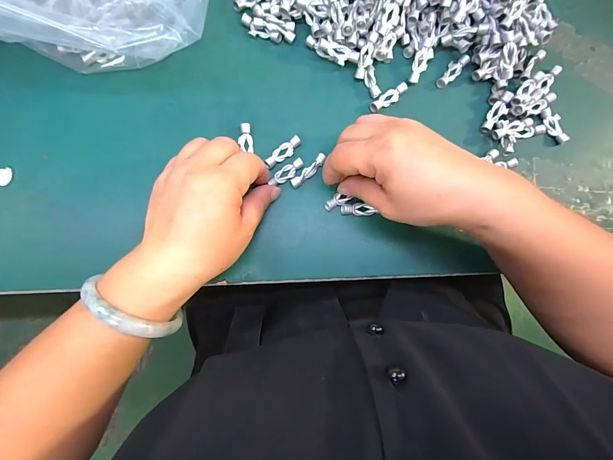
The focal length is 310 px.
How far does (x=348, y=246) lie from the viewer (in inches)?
10.85

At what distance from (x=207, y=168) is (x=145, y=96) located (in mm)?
125

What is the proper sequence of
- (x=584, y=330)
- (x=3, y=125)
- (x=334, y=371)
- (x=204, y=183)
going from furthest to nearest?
(x=3, y=125) > (x=584, y=330) > (x=204, y=183) > (x=334, y=371)

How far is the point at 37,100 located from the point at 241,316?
0.254 m

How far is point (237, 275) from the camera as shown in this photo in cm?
26.6

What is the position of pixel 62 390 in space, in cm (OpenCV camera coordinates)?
(-14.9, 9.8, 19.2)

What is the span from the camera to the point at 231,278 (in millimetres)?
265

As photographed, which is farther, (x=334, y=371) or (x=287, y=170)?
(x=287, y=170)

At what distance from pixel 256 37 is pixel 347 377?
0.932ft

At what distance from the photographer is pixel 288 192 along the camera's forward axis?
27.4cm

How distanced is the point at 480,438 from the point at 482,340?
0.219 feet

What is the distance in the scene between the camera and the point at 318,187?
276 millimetres

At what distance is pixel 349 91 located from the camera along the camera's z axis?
28.8 cm

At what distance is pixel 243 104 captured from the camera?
0.914ft

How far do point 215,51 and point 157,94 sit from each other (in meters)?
0.064

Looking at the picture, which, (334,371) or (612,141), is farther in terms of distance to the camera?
(612,141)

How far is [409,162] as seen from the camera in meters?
0.197

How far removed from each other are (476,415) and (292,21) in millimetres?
317

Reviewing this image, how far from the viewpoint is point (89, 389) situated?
19.9 centimetres

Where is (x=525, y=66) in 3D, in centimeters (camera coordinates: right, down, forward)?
(20.3, -15.2, 29.2)

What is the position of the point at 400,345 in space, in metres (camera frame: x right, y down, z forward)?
(0.056, 0.069, 0.187)

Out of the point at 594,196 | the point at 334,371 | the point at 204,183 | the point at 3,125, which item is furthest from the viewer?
the point at 594,196

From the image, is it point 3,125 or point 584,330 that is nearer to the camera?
point 584,330
